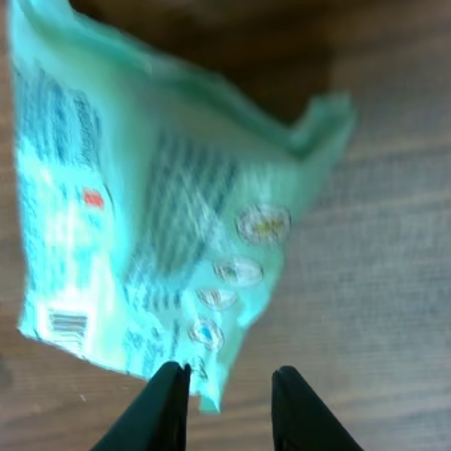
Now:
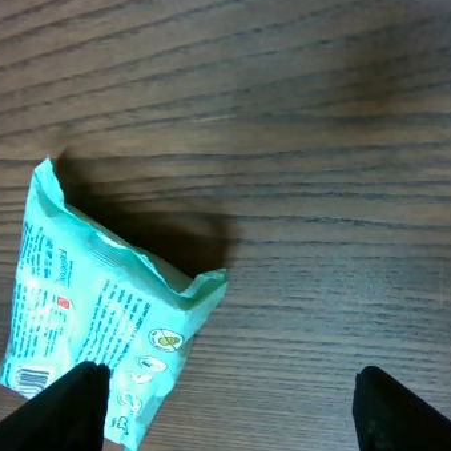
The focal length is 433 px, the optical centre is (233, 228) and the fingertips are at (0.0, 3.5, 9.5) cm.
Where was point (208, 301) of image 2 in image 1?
[329, 148]
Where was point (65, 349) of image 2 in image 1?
[107, 272]
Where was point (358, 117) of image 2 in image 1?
out of view
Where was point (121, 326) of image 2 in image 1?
[191, 213]
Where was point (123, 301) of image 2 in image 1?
[192, 168]
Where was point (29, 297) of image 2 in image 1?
[42, 198]
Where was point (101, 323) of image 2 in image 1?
[159, 215]
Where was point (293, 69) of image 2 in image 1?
out of view
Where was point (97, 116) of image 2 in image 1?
out of view
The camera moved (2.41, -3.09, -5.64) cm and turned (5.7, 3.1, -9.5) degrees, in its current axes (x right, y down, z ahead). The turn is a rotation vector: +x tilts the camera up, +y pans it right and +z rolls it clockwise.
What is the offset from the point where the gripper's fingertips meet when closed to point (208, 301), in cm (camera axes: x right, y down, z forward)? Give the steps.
Same point in image 1: (329, 148)
Lens distortion: small
With the camera's turn undone = (329, 148) rotated by (-5.7, -3.1, 9.5) degrees = (312, 207)
Disparity in x = 312 − 208 = 104 px
Pixels from centre = 312 − 233 = 79 px
Depth = (focal length × move right − pixels from centre × move ahead) ÷ disparity = (433 × 2.41 − 79 × (-5.64)) ÷ 104 = (1043.53 − (-445.56)) ÷ 104 = 1489.09 ÷ 104 = 14.3 cm
Right of the camera = (x − centre x) × depth ÷ focal length = (208 − 233) × 14.3 ÷ 433 = -0.8 cm
Down from the camera = (y − centre y) × depth ÷ focal length = (301 − 228) × 14.3 ÷ 433 = 2.4 cm
From the fingertips = (right, down, depth) − fingertips = (-0.8, 2.4, 14.3) − (0.0, 3.5, 9.5) = (-0.8, -1.1, 4.8) cm
Between the fingers? no
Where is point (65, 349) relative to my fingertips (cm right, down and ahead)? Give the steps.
Same point in image 1: (107, 272)
Lens distortion: small
With the camera's turn undone = (107, 272) rotated by (-5.7, -3.1, 9.5) degrees = (70, 293)
Disparity in y = 293 − 349 = -56 px
Pixels from centre = 293 − 228 = 65 px
Depth = (focal length × move down − pixels from centre × move ahead) ÷ disparity = (433 × (-3.09) − 65 × (-5.64)) ÷ (-56) = (-1337.97 − (-366.6)) ÷ (-56) = -971.37 ÷ (-56) = 17.3 cm
Right of the camera = (x − centre x) × depth ÷ focal length = (65 − 233) × 17.3 ÷ 433 = -6.7 cm
Down from the camera = (y − centre y) × depth ÷ focal length = (349 − 228) × 17.3 ÷ 433 = 4.8 cm
From the fingertips = (right, down, depth) − fingertips = (-6.7, 4.8, 17.3) − (0.0, 3.5, 9.5) = (-6.7, 1.3, 7.8) cm
Between the fingers? no
